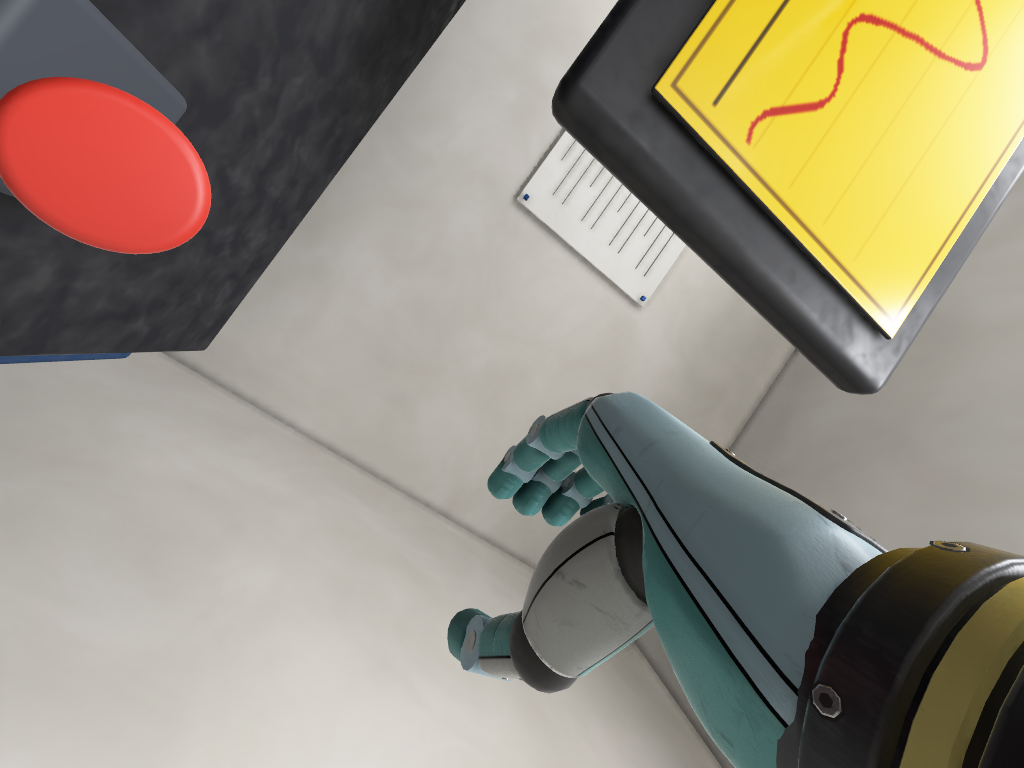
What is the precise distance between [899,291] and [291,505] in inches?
52.48

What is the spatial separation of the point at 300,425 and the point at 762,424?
213.3 centimetres

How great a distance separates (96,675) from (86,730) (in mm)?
69

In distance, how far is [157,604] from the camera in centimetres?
61.3

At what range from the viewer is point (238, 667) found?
1.983 feet

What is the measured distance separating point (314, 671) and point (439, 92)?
187.8 cm

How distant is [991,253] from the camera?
151.8cm

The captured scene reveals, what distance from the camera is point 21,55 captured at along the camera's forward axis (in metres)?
0.196

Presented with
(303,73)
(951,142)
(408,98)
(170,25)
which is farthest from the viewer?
(408,98)

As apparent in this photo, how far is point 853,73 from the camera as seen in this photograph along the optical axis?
1.466ft

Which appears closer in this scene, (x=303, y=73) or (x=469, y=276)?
(x=303, y=73)

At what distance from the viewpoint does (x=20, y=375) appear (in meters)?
0.873

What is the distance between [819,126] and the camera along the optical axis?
444mm

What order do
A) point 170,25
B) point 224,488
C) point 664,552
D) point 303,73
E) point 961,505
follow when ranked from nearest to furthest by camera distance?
1. point 664,552
2. point 170,25
3. point 303,73
4. point 224,488
5. point 961,505

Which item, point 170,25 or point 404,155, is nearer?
point 170,25

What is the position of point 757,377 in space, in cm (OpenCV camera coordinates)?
(127.4, -3.4, 200.7)

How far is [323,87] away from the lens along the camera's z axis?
505 mm

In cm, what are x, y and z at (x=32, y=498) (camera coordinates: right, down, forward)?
(-79.3, 18.9, 64.0)

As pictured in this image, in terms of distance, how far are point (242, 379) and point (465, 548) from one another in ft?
3.583

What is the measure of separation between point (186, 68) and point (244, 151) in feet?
0.415

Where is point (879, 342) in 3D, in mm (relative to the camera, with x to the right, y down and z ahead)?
(485, -55, 511)

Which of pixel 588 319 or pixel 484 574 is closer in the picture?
pixel 484 574

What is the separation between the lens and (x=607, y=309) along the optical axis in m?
1.789
